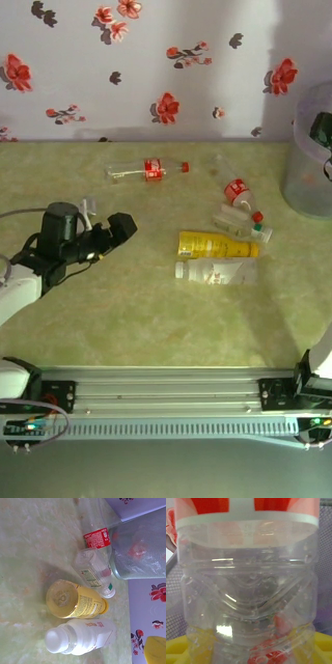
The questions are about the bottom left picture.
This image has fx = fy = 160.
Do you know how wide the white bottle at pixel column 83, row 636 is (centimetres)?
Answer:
6.3 cm
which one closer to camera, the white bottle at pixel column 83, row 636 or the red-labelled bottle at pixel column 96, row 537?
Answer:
The white bottle
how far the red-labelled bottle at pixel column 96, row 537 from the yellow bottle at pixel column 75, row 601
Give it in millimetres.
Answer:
225 mm
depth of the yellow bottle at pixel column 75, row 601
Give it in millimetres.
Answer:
246 mm
